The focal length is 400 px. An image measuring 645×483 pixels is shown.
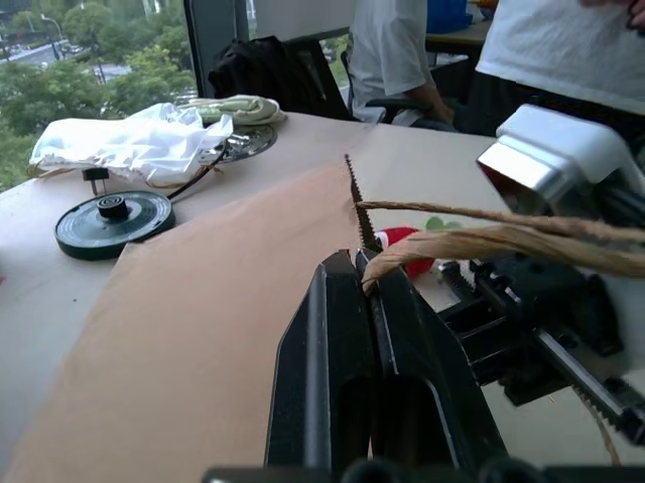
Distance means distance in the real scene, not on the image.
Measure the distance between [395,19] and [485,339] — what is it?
1.11 metres

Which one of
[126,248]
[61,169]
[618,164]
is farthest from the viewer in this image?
[61,169]

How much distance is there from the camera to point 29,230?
1.414 feet

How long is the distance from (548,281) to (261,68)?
0.94 metres

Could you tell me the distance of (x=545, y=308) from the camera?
13.2cm

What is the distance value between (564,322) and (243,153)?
0.54 metres

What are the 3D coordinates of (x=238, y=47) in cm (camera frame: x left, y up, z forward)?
(20.8, 48.0, 96.8)

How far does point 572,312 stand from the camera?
5.31 inches

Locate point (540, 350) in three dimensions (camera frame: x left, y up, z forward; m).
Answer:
(-0.075, -0.037, 0.135)

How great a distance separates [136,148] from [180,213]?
13.3cm

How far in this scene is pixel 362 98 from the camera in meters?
1.27

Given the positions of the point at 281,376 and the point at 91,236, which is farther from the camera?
the point at 91,236

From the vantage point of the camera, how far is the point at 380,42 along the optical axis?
1090 mm

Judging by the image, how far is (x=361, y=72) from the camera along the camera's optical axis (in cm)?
123.0

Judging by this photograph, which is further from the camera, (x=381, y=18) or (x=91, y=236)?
(x=381, y=18)

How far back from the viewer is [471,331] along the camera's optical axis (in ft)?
0.47

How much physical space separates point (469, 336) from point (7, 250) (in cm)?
45.9

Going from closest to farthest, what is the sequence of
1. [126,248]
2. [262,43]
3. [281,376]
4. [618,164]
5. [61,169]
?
[281,376]
[618,164]
[126,248]
[61,169]
[262,43]

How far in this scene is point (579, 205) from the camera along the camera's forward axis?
0.12m

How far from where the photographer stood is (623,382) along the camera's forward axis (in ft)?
0.39

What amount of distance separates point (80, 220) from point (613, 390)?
45.9 cm

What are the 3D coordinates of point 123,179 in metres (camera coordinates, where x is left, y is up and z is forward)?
(0.258, 0.082, 0.509)

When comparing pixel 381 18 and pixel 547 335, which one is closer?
pixel 547 335
